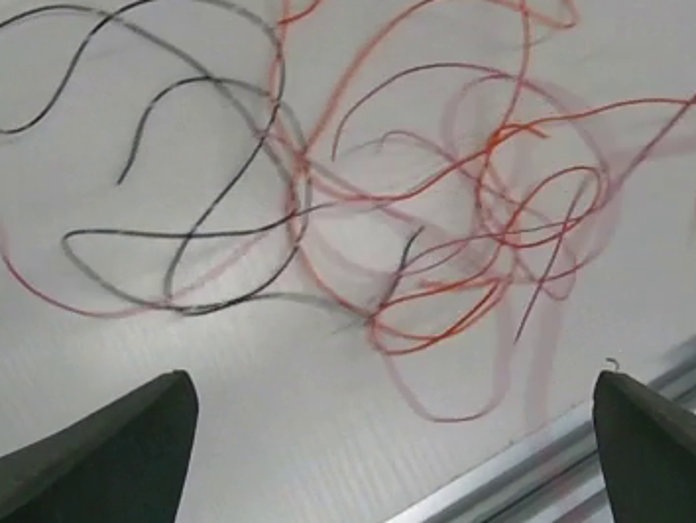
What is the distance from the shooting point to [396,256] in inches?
15.70

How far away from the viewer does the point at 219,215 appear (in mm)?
372

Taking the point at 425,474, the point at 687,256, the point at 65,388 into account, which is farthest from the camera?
the point at 687,256

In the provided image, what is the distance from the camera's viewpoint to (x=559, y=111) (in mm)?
440

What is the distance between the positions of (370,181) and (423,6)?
102mm

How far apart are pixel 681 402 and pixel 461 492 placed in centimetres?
15.8

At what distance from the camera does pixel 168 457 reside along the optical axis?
0.135m

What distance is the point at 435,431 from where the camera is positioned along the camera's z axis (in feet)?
1.303

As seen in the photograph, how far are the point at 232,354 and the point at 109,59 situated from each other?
0.480 feet

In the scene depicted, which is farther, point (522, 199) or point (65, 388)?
point (522, 199)

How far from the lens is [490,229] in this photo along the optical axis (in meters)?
0.418

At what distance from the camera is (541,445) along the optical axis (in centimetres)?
41.7

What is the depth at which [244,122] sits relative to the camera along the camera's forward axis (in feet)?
1.247

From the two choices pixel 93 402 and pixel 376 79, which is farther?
pixel 376 79

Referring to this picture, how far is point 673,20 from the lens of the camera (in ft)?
1.559

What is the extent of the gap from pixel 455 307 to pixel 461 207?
0.177 feet

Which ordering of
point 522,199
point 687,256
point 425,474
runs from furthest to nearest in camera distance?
point 687,256
point 522,199
point 425,474

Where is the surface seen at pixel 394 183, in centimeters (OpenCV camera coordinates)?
(2.5, -4.0, 40.2)

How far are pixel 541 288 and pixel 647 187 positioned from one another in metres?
0.099

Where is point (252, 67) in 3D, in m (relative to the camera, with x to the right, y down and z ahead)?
(-0.046, -0.094, 0.384)

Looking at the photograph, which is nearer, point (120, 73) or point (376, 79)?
point (120, 73)

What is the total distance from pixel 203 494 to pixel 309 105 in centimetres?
19.5

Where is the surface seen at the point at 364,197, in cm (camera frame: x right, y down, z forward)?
(0.9, -3.2, 39.6)
